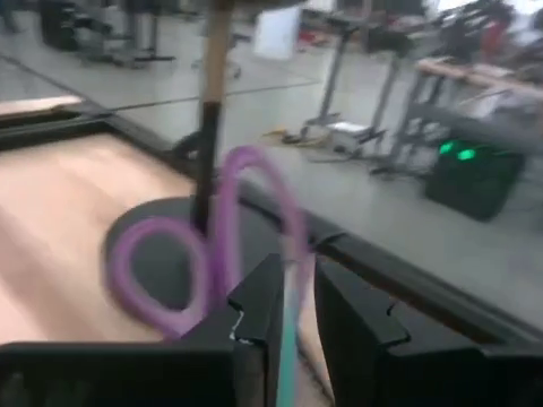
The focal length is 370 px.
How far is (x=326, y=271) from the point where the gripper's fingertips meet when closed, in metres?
0.02

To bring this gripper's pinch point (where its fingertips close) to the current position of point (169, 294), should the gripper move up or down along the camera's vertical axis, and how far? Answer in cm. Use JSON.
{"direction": "down", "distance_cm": 4.4}

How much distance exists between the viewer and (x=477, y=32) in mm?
2599

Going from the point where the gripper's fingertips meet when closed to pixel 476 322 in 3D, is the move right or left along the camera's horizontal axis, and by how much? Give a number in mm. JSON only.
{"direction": "right", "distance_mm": 160}

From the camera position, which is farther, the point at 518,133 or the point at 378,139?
the point at 378,139

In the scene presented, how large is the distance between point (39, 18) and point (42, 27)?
0.404 feet

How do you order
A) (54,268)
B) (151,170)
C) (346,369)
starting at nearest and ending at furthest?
(346,369), (54,268), (151,170)

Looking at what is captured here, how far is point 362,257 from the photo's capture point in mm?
348

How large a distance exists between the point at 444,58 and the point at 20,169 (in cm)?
290.6

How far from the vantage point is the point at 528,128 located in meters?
2.40

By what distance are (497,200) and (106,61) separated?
14.281 ft

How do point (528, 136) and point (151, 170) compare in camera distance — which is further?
point (528, 136)

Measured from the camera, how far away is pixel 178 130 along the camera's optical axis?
3.04 metres

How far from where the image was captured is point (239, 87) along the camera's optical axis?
406.8 cm

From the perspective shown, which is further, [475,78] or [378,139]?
[378,139]

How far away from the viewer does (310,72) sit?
12.507 ft

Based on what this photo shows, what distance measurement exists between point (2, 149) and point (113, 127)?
0.466 ft

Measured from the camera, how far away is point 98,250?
0.32 m

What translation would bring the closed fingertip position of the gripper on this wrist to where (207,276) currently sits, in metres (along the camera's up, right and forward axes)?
(-0.010, -0.034, 0.037)

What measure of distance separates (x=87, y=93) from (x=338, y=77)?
2336 millimetres

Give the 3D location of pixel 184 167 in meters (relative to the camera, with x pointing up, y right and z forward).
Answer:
(0.045, -0.109, 0.457)

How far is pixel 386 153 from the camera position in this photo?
9.427 ft

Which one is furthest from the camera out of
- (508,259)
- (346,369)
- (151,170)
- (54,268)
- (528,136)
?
(528,136)

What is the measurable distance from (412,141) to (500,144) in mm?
613

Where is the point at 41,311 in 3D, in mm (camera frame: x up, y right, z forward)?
(-76, -161, 250)

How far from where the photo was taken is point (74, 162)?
0.44 metres

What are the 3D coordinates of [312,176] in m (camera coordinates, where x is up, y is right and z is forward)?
(0.184, 0.284, 2.554)
